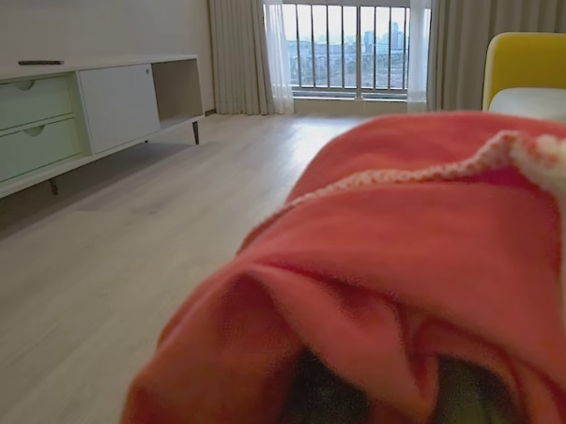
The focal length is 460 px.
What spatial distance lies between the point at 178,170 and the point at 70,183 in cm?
42.5

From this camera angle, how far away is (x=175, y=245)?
1552 millimetres

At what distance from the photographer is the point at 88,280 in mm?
1388

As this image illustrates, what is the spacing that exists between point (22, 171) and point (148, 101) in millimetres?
712

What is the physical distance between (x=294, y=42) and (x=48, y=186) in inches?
87.76

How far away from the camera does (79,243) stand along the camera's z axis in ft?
5.332

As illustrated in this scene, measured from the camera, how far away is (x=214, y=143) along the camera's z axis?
9.221 feet

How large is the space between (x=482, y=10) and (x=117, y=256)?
3.002 metres

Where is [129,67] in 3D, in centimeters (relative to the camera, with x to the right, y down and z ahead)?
(-61.9, -60.1, 208.3)

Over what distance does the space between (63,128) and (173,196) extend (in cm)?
43.4

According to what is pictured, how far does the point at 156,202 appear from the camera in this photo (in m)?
1.940

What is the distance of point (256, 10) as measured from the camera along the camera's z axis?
3.494 meters

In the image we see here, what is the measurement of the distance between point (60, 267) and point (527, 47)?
8.149ft

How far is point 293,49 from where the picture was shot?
12.335 feet

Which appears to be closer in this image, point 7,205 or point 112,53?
point 7,205

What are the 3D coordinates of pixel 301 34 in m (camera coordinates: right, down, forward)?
(0.145, -1.415, 3.706)

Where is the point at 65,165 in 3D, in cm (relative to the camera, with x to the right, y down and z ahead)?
(-73.8, -16.7, 183.4)

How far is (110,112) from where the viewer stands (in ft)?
6.548

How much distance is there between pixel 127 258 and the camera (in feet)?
4.887
